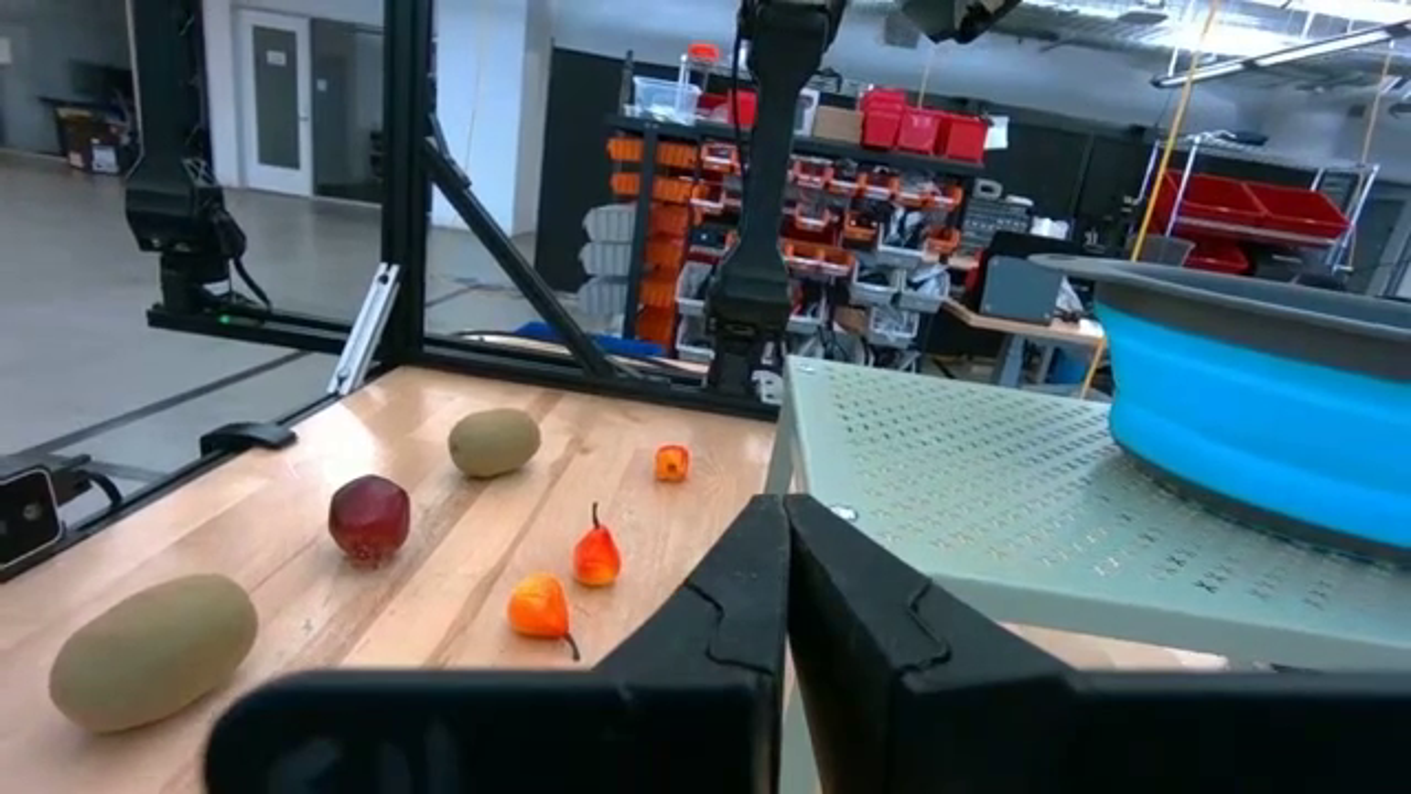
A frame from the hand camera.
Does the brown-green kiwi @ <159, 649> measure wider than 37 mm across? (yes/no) yes
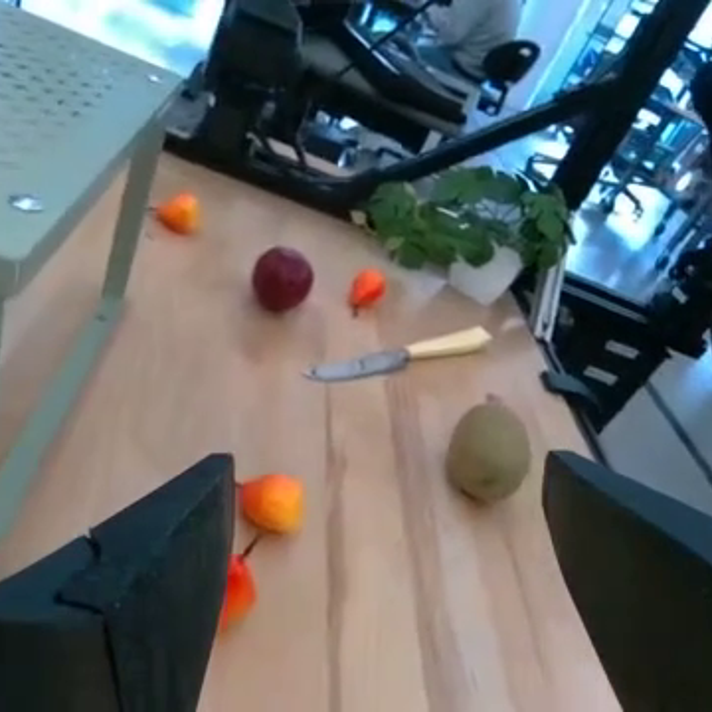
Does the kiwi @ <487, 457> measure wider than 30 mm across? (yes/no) yes
